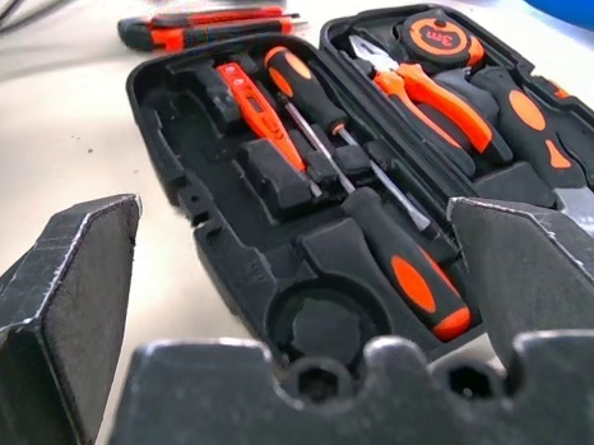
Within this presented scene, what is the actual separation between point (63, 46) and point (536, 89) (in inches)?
13.45

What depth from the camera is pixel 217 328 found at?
0.807ft

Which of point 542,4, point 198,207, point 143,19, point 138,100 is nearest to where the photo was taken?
point 198,207

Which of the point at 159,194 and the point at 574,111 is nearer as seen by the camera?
the point at 159,194

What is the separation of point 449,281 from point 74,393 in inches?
8.77

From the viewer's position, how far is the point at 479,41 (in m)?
0.394

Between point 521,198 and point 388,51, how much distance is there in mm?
150

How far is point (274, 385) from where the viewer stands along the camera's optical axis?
4.9cm

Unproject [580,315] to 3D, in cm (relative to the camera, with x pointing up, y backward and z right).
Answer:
(-1.2, -6.6, 3.6)

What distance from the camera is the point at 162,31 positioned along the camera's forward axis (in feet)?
1.177

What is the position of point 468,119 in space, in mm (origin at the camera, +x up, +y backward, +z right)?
(67, -331, 111)

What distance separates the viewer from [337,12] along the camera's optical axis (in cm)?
43.5

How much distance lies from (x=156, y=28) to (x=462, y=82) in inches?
8.81

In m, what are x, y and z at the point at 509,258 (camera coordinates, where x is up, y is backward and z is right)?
(-0.006, -0.082, 0.034)

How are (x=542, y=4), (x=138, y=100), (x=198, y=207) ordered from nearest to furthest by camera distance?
(x=198, y=207), (x=138, y=100), (x=542, y=4)

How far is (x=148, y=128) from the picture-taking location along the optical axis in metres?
0.286

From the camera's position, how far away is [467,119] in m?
0.332

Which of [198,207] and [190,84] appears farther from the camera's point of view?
[190,84]

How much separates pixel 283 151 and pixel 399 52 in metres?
0.143

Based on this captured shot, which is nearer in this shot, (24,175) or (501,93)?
(24,175)

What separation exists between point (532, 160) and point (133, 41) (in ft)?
0.936

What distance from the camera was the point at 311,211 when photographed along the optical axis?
28.5 centimetres

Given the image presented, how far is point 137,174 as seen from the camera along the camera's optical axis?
29.4cm
